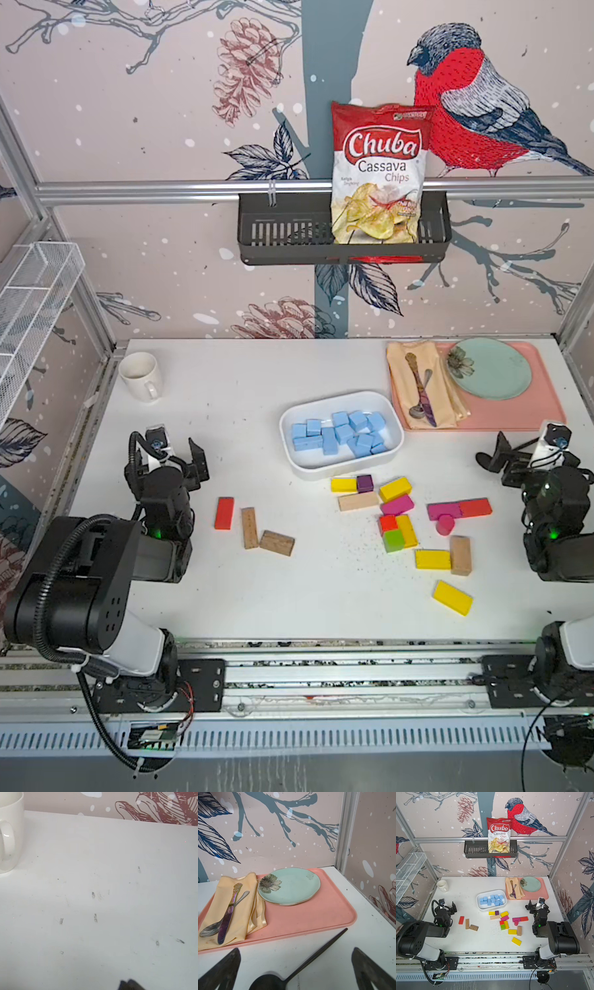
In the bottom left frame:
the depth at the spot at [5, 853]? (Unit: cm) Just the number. 22.3
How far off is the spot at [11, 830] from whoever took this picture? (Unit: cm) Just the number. 21.5
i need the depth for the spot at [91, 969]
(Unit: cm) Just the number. 22.6
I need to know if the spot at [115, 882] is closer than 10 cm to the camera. No
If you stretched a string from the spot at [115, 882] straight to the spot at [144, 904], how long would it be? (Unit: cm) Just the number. 4.3
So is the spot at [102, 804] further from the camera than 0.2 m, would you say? Yes
